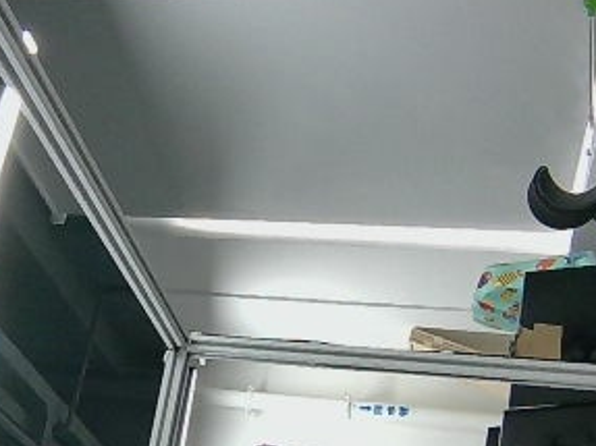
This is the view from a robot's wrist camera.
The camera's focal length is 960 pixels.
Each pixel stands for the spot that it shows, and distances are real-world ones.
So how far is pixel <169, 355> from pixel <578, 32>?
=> 2.7 meters
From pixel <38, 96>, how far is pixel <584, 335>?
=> 1.6 meters
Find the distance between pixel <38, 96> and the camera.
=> 0.9 meters
